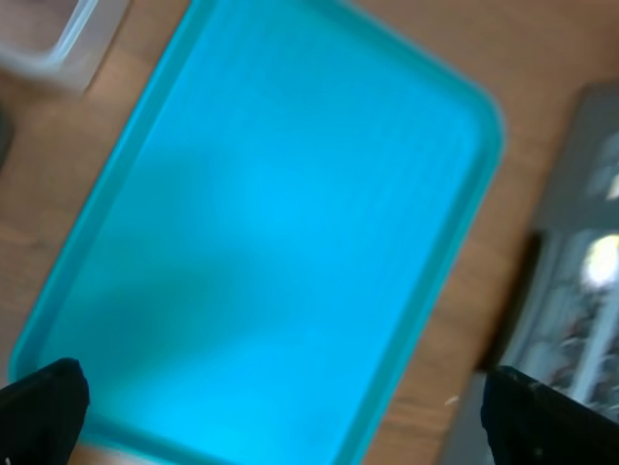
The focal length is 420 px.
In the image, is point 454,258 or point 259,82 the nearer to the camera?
point 259,82

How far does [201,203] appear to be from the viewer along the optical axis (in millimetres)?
340

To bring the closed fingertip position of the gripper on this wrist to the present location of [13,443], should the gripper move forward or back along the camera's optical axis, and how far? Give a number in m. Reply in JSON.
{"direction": "back", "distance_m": 0.027}

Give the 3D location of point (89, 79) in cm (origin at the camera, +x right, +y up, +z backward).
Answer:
(-17.2, 11.9, -31.6)

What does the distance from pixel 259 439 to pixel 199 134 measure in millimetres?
267

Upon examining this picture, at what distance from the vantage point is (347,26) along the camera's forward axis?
368 mm

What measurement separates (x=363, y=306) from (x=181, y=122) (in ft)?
0.735

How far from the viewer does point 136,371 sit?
1.088 ft

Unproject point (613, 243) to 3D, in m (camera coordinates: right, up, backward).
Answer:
(0.248, -0.009, -0.354)

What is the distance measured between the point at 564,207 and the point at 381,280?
0.189 m

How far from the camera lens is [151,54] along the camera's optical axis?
0.328 m

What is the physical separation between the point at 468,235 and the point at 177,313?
0.280 meters

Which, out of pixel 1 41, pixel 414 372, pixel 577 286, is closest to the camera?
pixel 1 41

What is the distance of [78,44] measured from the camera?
0.313 metres

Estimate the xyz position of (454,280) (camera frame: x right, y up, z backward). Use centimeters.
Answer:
(13.9, -4.6, -41.0)

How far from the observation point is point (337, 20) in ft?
1.197

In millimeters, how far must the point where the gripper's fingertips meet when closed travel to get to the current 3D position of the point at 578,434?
56

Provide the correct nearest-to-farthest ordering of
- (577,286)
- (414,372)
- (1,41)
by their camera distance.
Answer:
(1,41) → (577,286) → (414,372)

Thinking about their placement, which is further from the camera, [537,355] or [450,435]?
[450,435]

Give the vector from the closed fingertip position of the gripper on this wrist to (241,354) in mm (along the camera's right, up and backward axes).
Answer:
(-52, -70, -260)

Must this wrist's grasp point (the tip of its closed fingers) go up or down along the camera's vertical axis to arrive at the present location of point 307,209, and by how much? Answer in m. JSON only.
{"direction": "up", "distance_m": 0.054}

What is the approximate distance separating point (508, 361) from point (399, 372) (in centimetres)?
10.2

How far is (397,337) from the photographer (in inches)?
15.52

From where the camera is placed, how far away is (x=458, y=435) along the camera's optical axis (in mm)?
412

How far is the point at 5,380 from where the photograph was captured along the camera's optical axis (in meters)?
0.307

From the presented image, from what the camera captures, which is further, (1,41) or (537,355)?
(537,355)

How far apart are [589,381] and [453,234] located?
0.517 ft
